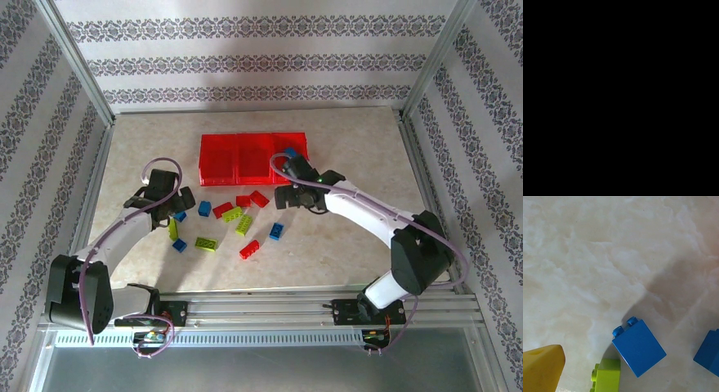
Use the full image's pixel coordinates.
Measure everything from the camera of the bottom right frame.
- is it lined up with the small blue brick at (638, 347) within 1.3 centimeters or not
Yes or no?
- No
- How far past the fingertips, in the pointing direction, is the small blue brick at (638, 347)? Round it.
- 3 centimeters
